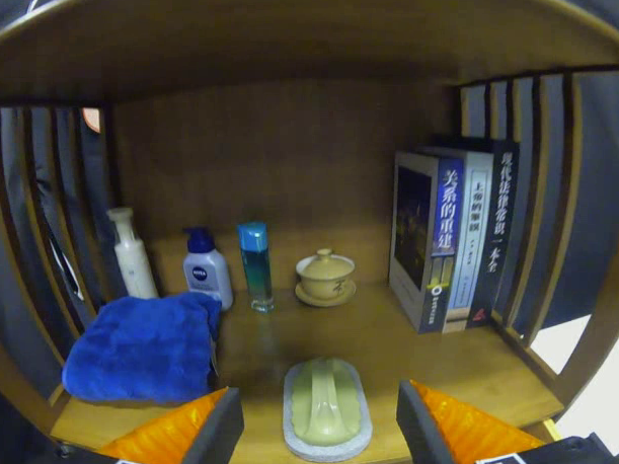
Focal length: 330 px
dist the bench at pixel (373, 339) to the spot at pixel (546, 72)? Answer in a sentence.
The segment joining the bench at pixel (373, 339) and the spot at pixel (546, 72) has a length of 42.2cm.
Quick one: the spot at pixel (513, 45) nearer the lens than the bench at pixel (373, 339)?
yes
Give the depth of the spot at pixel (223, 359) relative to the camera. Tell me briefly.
The spot at pixel (223, 359) sits 36.2cm from the camera.
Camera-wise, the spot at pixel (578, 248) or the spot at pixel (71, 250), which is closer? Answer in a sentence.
Between the spot at pixel (578, 248) and the spot at pixel (71, 250), the lens is nearest to the spot at pixel (71, 250).
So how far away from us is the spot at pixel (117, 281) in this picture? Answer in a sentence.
The camera is separated from the spot at pixel (117, 281) by 43.6cm.
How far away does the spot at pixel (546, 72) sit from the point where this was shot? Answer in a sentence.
The camera sees the spot at pixel (546, 72) at a depth of 24.2cm.
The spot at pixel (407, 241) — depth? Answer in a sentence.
From the look of it, the spot at pixel (407, 241) is 44.2cm from the camera.
